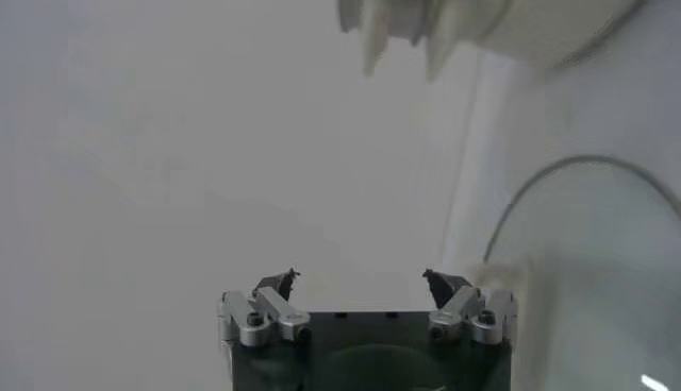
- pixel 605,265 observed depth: 0.237 m
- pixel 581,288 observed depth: 0.255 m
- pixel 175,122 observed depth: 0.593 m
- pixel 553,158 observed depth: 0.322 m
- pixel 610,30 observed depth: 0.275 m
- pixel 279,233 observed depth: 0.601 m
